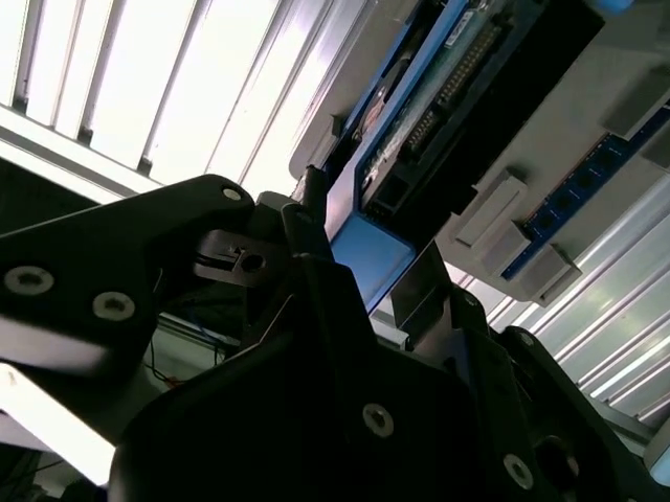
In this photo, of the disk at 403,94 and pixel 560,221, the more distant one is pixel 560,221.
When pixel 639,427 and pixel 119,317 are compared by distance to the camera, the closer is pixel 119,317.
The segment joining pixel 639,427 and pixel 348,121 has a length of 40.5 cm.
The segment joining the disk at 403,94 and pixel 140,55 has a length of 18.1 cm.
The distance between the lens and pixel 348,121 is 23.5 cm.
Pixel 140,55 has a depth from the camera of 23.6 cm.
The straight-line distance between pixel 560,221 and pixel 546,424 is 18.3 cm.
